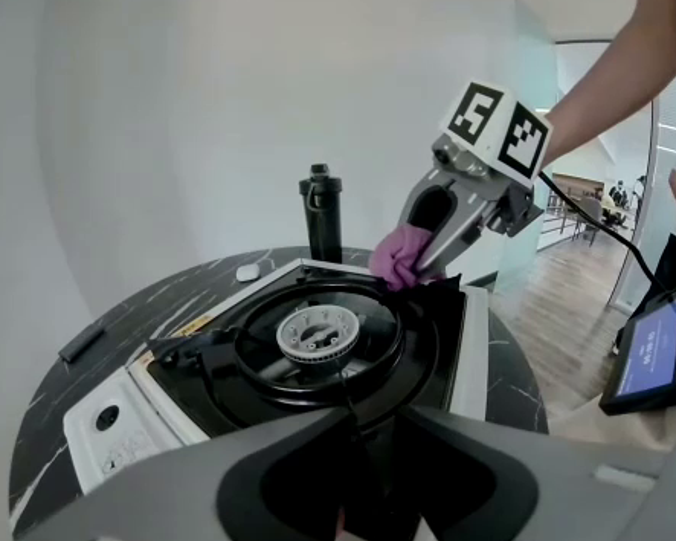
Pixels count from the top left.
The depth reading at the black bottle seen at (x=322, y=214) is 0.477 meters.
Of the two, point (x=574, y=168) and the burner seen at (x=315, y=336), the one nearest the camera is the burner seen at (x=315, y=336).
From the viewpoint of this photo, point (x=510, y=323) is 1.328 meters away.
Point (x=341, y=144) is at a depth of 0.911 meters.
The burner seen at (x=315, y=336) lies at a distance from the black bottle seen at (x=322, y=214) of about 0.335 meters.
